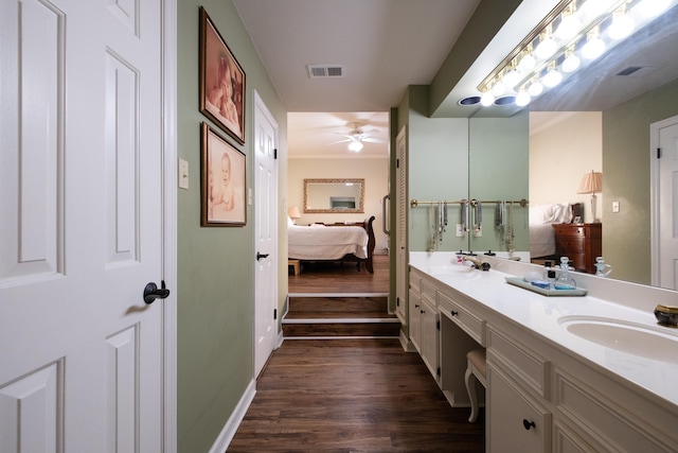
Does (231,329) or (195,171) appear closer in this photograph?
(195,171)

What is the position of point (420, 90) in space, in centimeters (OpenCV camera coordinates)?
(72, -121, 249)

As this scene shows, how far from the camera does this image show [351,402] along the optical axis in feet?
5.98

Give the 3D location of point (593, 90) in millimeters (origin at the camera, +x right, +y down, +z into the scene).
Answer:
(1163, -619, 1274)

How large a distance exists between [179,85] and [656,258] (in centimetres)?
189

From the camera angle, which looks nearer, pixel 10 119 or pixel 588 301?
pixel 10 119

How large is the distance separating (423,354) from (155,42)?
2.34 metres

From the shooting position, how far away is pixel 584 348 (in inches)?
28.8

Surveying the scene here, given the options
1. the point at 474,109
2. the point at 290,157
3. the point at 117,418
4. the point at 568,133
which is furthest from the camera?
the point at 290,157

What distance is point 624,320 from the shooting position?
3.16ft

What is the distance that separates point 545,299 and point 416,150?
160 cm

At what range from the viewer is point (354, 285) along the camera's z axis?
3.71 meters

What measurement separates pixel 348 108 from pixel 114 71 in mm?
2520

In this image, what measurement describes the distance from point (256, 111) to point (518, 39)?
1.65m

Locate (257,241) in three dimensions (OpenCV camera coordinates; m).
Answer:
(-0.61, 0.11, 2.10)

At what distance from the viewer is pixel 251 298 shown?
1.92m

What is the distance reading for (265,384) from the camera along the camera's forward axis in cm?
204

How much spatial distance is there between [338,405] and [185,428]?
98 cm

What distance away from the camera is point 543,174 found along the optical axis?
1.61 meters

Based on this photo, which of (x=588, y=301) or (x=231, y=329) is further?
(x=231, y=329)

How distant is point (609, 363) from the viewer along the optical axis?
0.66m

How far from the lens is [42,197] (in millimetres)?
574

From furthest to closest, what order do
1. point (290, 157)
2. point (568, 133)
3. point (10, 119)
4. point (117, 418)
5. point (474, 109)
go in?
point (290, 157) → point (474, 109) → point (568, 133) → point (117, 418) → point (10, 119)
